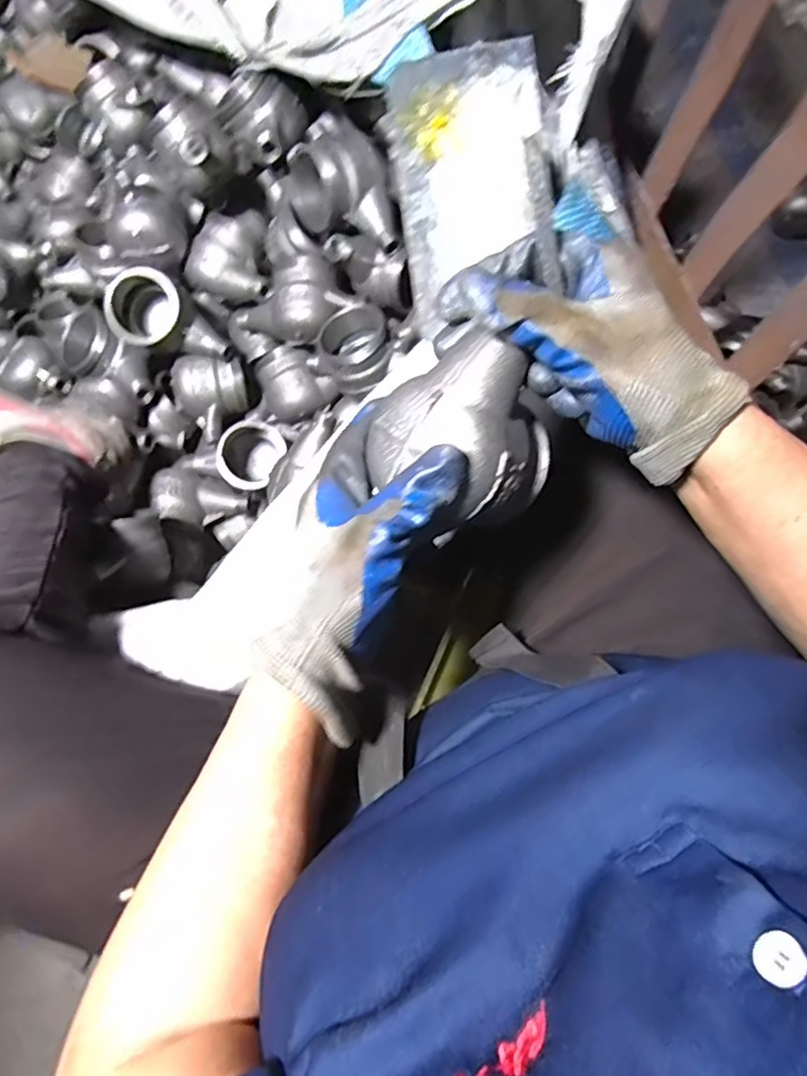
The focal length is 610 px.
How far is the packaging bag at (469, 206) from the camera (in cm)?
50.5
